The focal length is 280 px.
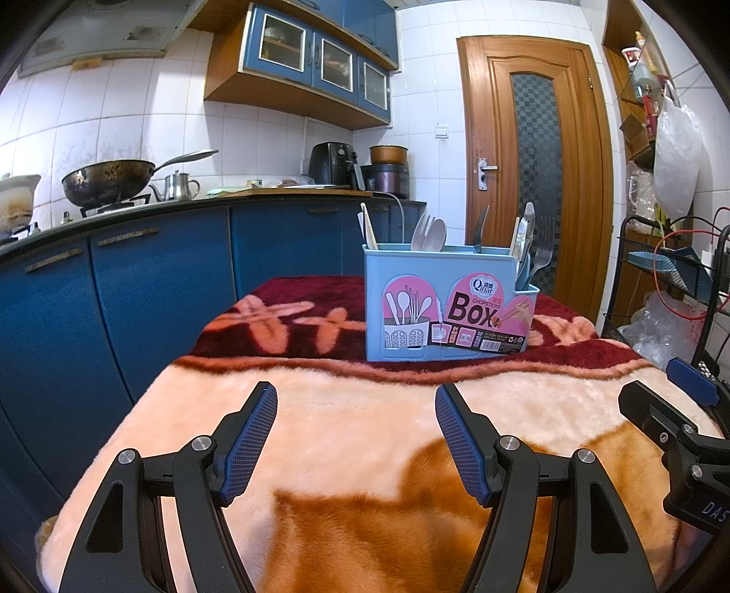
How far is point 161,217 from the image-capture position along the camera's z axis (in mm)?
500

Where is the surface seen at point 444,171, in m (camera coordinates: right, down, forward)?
(0.500, -0.826, 1.459)

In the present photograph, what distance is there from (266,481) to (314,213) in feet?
2.944

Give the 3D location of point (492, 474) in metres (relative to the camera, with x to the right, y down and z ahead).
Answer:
(0.037, 0.045, 0.063)

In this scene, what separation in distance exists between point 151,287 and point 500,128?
1641mm

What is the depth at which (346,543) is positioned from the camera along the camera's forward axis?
104 millimetres

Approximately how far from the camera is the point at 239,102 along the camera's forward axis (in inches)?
38.20

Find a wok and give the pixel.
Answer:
[109,180]

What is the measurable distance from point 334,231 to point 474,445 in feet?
3.337

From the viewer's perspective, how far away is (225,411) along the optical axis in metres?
0.192

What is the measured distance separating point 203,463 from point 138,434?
163 mm

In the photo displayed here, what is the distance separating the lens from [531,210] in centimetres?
28.1

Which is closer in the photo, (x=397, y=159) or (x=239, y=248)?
(x=239, y=248)

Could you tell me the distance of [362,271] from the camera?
4.016 ft

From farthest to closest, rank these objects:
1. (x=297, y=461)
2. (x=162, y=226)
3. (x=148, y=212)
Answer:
(x=162, y=226)
(x=148, y=212)
(x=297, y=461)

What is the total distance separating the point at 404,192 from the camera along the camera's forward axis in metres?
1.499

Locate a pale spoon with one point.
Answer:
[435,235]

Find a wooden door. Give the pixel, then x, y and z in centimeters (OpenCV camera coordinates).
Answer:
[533,164], at (91.2, -77.0, 111.7)

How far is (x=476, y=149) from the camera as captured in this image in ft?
4.039

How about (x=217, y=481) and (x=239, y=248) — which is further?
(x=239, y=248)

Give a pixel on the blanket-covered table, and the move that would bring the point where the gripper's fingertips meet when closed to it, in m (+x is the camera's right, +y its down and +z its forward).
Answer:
[356,411], offset (-0.002, 0.038, 0.069)
